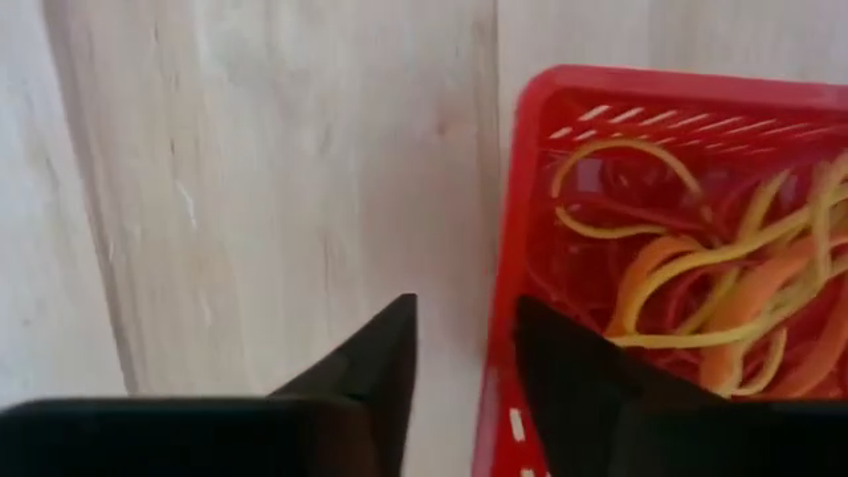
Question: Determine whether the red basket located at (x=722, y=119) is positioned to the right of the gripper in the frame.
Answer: Yes.

